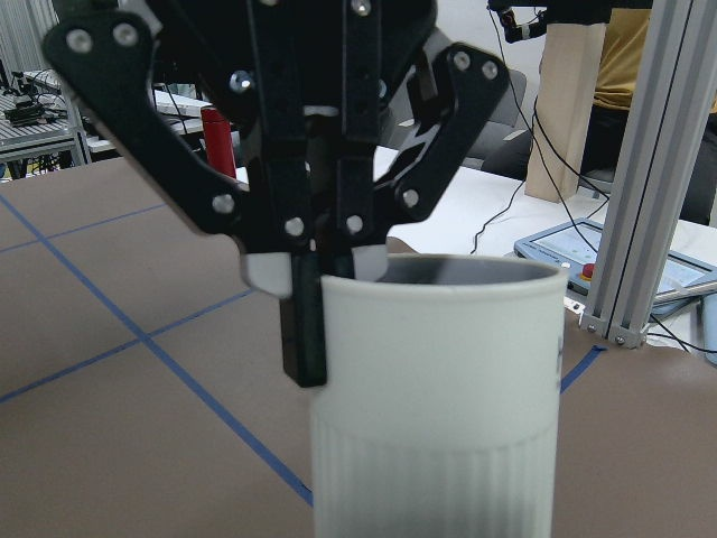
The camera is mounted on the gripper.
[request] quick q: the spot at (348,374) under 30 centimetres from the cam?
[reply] Yes
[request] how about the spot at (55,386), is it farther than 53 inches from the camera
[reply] No
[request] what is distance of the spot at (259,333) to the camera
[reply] It's about 62.9 centimetres away.
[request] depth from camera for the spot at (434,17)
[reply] Somewhere near 16.2 centimetres.
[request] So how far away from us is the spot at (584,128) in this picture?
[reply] That's 121.9 centimetres.
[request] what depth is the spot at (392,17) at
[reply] I'd say 15.4 centimetres.
